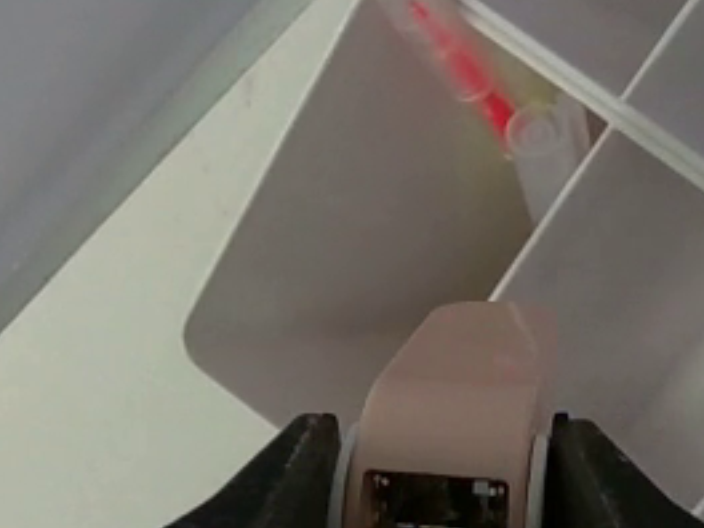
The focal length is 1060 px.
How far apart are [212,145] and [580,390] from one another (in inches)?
8.85

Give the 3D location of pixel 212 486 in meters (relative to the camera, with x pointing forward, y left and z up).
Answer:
(0.424, 0.055, -0.089)

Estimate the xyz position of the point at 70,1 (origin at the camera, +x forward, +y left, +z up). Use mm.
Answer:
(400, 103, 97)

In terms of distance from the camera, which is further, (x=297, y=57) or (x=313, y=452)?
(x=297, y=57)

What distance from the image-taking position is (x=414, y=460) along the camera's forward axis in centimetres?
13.1

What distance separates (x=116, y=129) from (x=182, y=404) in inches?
5.06

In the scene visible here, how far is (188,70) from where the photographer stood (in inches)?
17.81

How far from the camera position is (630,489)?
109mm

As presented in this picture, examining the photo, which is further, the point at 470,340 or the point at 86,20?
the point at 86,20

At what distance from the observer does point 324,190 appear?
21.9 centimetres

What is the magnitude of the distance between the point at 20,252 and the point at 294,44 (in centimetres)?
20.6

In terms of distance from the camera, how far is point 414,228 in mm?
239

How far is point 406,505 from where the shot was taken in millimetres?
132

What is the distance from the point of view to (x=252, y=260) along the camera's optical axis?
223mm

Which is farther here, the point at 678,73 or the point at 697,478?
the point at 697,478

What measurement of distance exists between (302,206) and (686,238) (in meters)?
0.085

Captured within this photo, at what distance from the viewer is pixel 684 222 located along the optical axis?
0.221 meters

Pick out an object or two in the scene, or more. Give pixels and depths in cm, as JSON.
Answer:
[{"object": "pink pen", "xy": [462, 62], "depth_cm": 19.4}]
